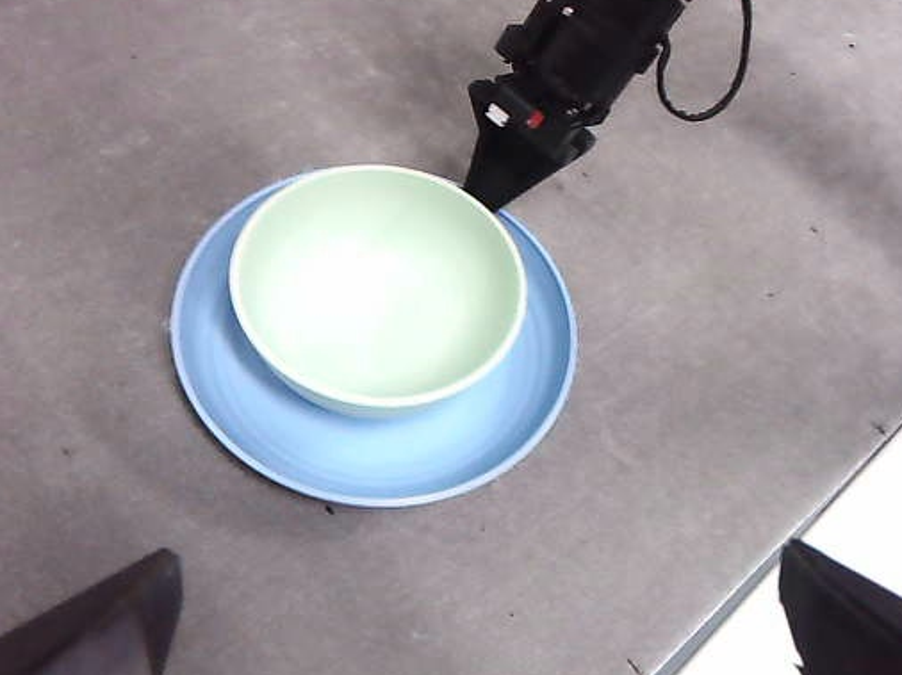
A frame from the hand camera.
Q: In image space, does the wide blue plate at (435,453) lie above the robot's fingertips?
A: yes
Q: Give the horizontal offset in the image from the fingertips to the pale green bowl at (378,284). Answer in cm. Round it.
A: left 6
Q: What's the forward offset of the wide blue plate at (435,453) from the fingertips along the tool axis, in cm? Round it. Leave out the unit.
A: 26
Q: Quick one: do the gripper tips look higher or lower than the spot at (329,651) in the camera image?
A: higher
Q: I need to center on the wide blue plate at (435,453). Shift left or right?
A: left
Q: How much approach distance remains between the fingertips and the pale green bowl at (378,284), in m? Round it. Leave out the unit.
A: 0.33
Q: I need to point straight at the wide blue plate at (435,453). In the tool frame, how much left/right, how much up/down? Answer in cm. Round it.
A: left 3, down 11
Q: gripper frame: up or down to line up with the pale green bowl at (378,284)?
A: down
